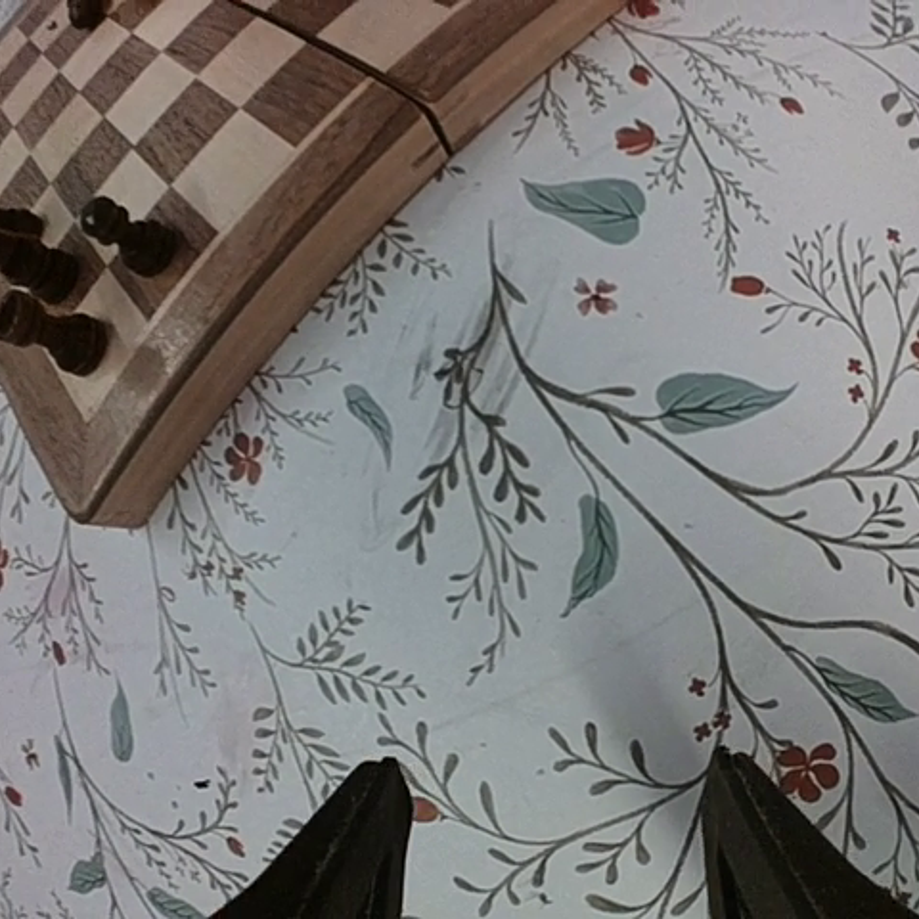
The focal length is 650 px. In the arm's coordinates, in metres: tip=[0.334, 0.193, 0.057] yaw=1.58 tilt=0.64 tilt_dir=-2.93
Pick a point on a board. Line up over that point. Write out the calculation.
Board: pixel (201, 113)
Where the gripper would land: (580, 722)
Gap right in the picture ≈ -0.104 m
Gap up in the picture ≈ 0.166 m
Picture right, in the arm's axes = (cos(yaw), sin(yaw)) = (cos(1.58), sin(1.58)) = (-0.009, 1.000)
Picture up, in the arm's axes = (-sin(yaw), cos(yaw)) = (-1.000, -0.009)
Move = gap right × picture right + gap up × picture up = -0.104 × (-0.009, 1.000) + 0.166 × (-1.000, -0.009) = (-0.165, -0.105) m
New position = tip + move = (0.334, 0.193) + (-0.165, -0.105) = (0.169, 0.088) m
Distance to move = √((-0.165)² + (-0.105)²) = 0.196 m
Lined up to begin with (within 0.02 m)? 0.196 ≥ 0.02, so no
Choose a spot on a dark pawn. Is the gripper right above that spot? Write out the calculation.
Dark pawn: pixel (73, 339)
Where the gripper would land: (580, 722)
Gap right in the picture ≈ -0.127 m
Gap up in the picture ≈ 0.092 m
Picture right, in the arm's axes = (cos(yaw), sin(yaw)) = (cos(1.58), sin(1.58)) = (-0.009, 1.000)
Picture up, in the arm's axes = (-sin(yaw), cos(yaw)) = (-1.000, -0.009)
Move = gap right × picture right + gap up × picture up = -0.127 × (-0.009, 1.000) + 0.092 × (-1.000, -0.009) = (-0.091, -0.128) m
New position = tip + move = (0.334, 0.193) + (-0.091, -0.128) = (0.243, 0.065) m
Distance to move = √((-0.091)² + (-0.128)²) = 0.157 m
Lined up (within 0.02 m)? 0.157 ≥ 0.02, so no
